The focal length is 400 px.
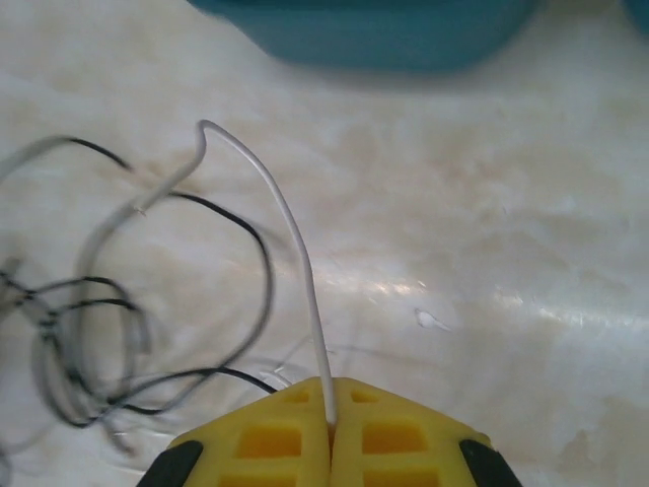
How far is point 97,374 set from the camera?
235 mm

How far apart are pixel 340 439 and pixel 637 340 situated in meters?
0.152

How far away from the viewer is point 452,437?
0.064 metres

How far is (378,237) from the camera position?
19.0 cm

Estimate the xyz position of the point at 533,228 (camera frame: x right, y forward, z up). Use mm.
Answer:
(90, 170, 8)

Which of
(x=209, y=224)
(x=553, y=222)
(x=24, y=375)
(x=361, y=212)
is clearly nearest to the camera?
(x=553, y=222)

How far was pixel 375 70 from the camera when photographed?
0.643 ft

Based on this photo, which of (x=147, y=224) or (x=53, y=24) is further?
(x=53, y=24)

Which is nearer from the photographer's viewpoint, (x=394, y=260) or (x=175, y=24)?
(x=394, y=260)

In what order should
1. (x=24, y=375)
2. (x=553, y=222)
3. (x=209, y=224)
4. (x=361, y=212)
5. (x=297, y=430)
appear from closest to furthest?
(x=297, y=430)
(x=553, y=222)
(x=361, y=212)
(x=209, y=224)
(x=24, y=375)

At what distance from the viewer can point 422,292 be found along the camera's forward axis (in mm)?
182

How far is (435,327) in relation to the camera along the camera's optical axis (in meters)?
0.179

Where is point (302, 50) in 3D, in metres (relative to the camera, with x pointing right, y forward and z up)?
(-0.010, 0.174, 0.086)

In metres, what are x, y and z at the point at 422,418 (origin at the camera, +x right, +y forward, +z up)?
(0.017, 0.070, -0.030)

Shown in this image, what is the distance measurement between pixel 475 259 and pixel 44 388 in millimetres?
265

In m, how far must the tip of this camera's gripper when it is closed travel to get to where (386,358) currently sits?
0.097

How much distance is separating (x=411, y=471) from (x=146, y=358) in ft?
0.672

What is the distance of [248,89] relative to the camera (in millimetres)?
218

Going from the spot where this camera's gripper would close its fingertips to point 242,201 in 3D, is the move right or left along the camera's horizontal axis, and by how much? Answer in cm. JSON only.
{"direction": "left", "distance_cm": 4.4}

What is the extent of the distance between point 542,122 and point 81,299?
0.880 ft

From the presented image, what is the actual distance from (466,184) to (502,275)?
0.142 ft

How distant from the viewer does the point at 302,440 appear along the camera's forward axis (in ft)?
0.212

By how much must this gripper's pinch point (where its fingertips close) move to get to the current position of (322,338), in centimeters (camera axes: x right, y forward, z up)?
(-0.1, 9.8, -0.8)

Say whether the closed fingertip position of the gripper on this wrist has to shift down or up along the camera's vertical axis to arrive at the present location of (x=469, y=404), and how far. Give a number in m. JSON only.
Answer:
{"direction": "down", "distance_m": 0.033}

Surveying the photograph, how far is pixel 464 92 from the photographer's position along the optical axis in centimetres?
18.3

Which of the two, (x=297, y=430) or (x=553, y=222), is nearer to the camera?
(x=297, y=430)
